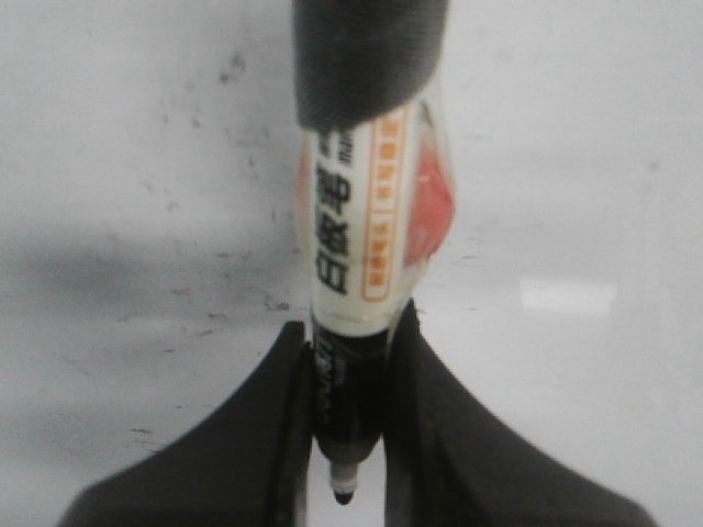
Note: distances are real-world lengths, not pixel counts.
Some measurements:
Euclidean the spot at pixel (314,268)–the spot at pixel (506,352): 10.0cm.
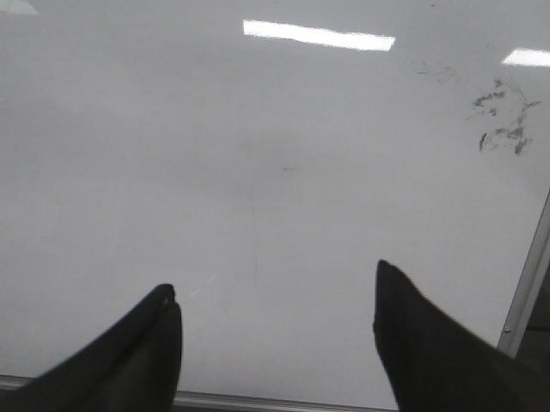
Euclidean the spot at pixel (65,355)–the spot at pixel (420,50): 42.9cm.
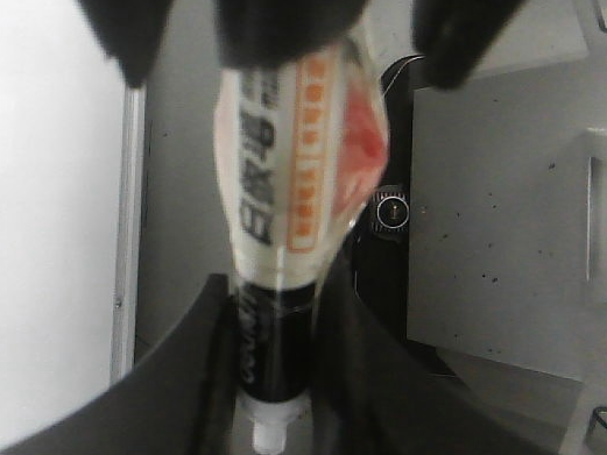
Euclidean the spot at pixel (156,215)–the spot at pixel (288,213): 103.2cm.
